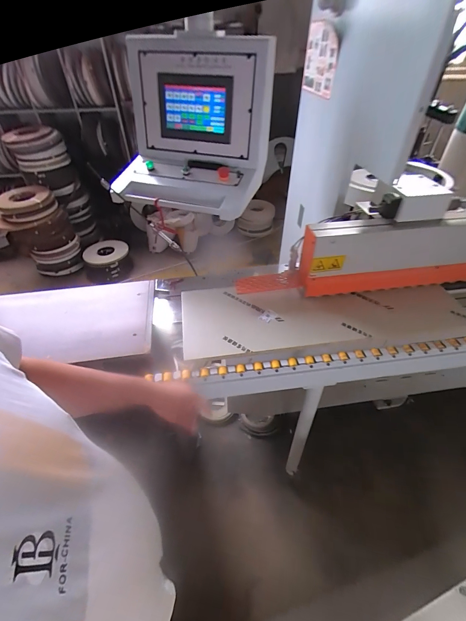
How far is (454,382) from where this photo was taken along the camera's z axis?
1.596 m

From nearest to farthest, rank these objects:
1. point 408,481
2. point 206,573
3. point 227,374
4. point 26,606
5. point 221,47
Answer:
1. point 26,606
2. point 227,374
3. point 221,47
4. point 206,573
5. point 408,481

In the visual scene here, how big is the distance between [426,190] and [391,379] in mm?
941

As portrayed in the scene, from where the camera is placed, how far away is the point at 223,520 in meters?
1.314

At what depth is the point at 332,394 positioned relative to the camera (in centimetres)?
150.8

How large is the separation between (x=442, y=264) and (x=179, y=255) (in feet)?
7.117

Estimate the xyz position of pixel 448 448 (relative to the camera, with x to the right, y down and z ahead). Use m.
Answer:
(1.094, 0.702, 1.488)

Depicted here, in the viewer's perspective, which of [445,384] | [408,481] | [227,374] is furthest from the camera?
[445,384]

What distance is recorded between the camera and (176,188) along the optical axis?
1.062 meters

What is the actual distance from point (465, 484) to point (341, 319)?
118.4 cm

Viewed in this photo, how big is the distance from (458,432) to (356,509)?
0.730 metres

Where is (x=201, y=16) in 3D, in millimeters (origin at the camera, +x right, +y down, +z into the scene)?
(-95, -898, 893)

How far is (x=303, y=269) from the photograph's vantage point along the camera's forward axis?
94.4cm

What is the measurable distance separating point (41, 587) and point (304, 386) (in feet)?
2.458

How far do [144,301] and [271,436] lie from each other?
1.058 meters

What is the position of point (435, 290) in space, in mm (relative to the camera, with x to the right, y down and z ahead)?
(725, -72, 1047)

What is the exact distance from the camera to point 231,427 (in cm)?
163.5

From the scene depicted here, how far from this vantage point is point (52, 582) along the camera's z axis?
214 millimetres

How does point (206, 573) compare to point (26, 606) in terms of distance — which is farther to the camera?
point (206, 573)

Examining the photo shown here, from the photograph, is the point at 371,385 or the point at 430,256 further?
the point at 371,385

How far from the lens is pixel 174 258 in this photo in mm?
2808

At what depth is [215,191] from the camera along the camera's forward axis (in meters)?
1.013
